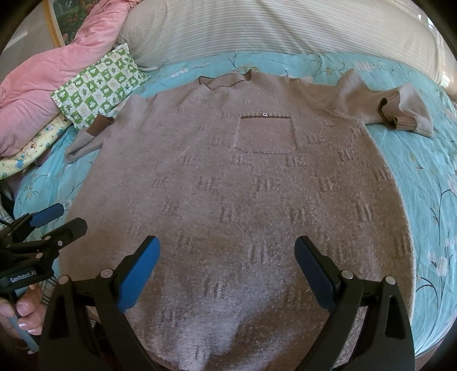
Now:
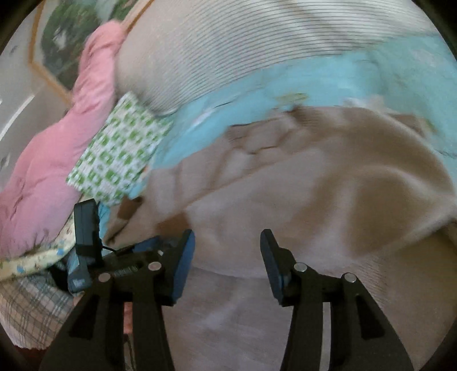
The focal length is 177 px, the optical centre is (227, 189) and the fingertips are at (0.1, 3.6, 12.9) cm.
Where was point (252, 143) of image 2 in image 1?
[213, 84]
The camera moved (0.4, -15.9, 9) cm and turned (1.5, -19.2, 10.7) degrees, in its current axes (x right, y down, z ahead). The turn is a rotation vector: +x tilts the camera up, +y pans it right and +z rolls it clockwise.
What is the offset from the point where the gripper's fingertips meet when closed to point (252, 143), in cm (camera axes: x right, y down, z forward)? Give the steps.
Same point in image 1: (213, 84)
Lens distortion: too large to triangulate
Depth ~ 26.2 cm
Right of the camera ~ 3.8 cm
Down from the camera ~ -7.1 cm
From the fingertips = (right, down, depth) - fingertips = (3.8, -7.1, 26.2) - (0.1, 3.6, 12.9) = (3.7, -10.7, 13.3) cm
Between the fingers? no
